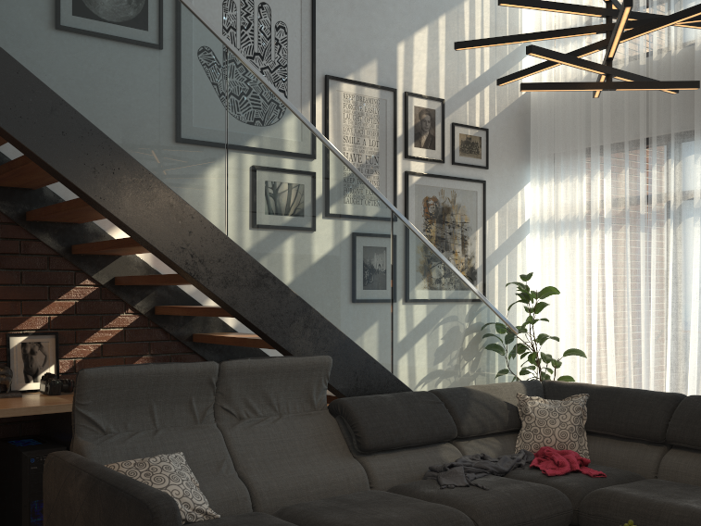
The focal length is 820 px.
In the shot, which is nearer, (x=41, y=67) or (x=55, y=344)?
(x=41, y=67)

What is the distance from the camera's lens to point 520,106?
7.06 meters

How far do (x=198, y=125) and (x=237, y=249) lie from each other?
61 centimetres

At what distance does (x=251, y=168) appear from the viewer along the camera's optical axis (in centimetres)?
405

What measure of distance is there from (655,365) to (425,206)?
207cm

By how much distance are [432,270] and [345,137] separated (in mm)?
1522

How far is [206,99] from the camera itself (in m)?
3.91

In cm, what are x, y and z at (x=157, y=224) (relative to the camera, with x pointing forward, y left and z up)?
(368, 86, 17)

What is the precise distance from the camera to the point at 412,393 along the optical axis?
171 inches

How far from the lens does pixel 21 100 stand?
333 centimetres

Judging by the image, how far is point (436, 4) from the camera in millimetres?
6479

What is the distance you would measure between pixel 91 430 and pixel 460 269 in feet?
12.4

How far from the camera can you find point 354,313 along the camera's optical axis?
4.41 meters

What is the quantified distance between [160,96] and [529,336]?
4.31 metres

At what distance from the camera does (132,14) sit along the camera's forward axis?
3.69 metres

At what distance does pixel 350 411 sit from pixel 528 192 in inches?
146

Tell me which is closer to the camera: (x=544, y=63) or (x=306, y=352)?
(x=544, y=63)

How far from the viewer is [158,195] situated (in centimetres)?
369

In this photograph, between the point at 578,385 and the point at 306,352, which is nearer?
the point at 306,352

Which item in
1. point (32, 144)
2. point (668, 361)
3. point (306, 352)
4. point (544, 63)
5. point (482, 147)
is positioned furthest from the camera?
point (482, 147)

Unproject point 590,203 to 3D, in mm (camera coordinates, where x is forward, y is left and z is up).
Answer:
(6640, -1925, 477)

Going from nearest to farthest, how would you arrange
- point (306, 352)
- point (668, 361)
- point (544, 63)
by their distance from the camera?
point (544, 63), point (306, 352), point (668, 361)

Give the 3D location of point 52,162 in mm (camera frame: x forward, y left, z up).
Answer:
(3402, 1234, 415)
